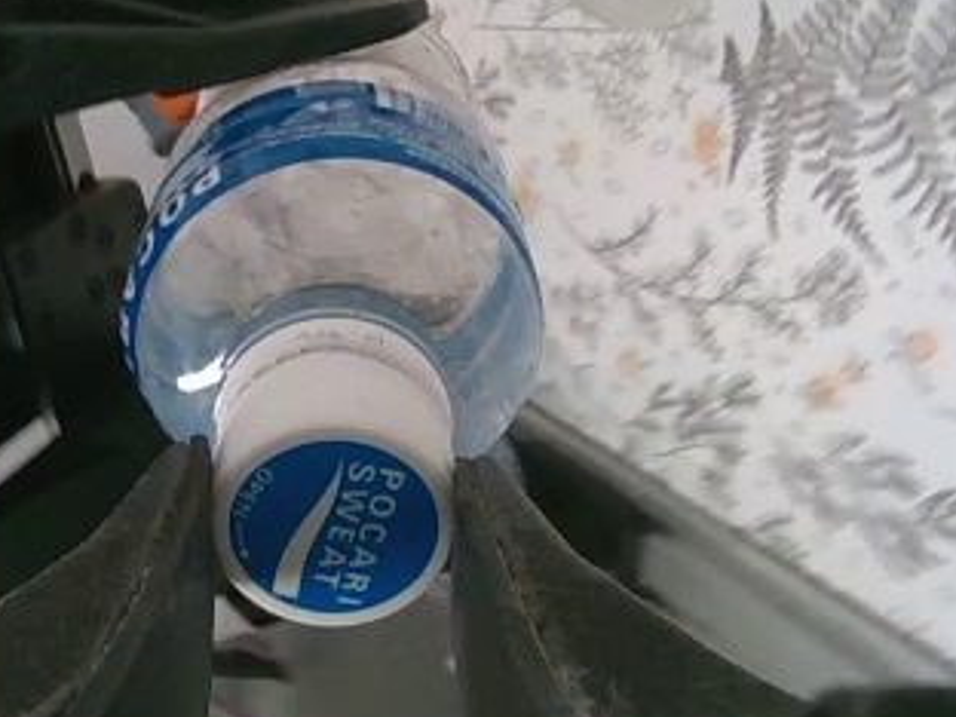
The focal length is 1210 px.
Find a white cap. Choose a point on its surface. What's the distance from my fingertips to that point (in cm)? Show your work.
Where the fingertips would meet: at (341, 472), depth ≈ 14.9 cm
White cap: at (332, 415), depth ≈ 13.3 cm
Ahead = object depth − fingertip depth = 13.3 − 14.9 = -1.6 cm
Right of the fingertips ≈ -0.1 cm
Down from the fingertips ≈ -0.8 cm
Distance = √(ahead² + right² + down²) = √((-1.6)² + (-0.1)² + (-0.8)²) = 1.8 cm
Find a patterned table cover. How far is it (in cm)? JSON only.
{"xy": [933, 246], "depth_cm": 34.3}
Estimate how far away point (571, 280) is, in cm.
50.4
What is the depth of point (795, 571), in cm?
40.6
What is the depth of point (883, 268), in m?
0.360
